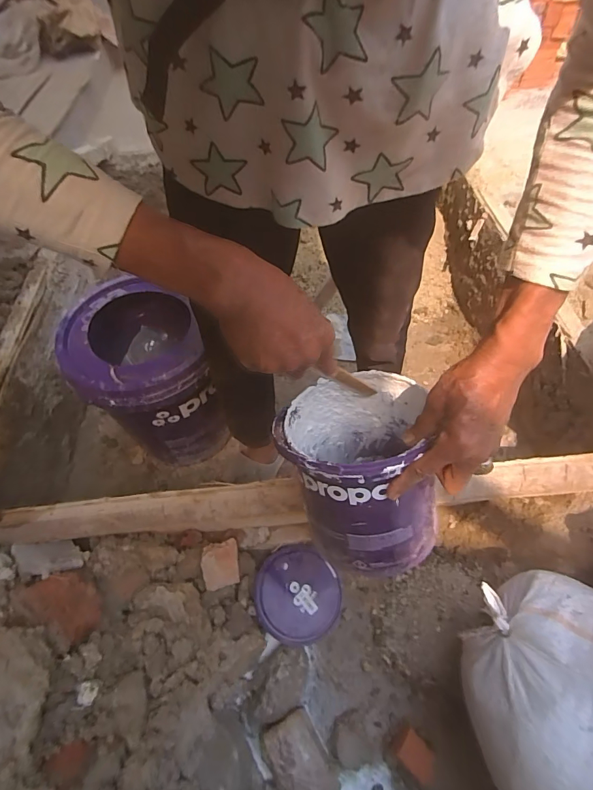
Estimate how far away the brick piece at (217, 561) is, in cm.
72.1
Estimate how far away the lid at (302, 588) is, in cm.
77.7
